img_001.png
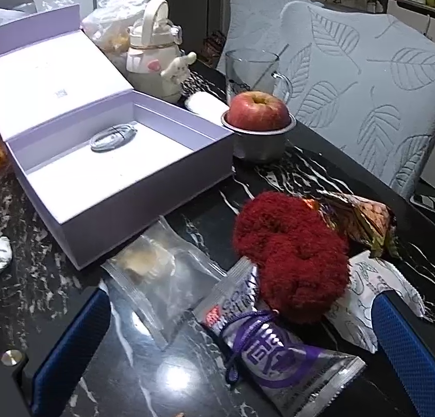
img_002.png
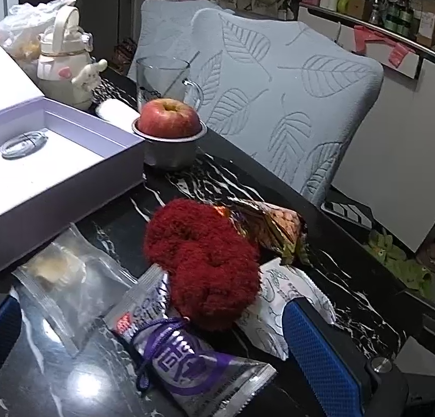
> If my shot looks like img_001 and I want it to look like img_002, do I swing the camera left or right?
right
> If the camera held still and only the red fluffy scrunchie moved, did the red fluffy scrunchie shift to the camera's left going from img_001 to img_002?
yes
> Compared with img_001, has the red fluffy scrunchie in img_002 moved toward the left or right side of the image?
left
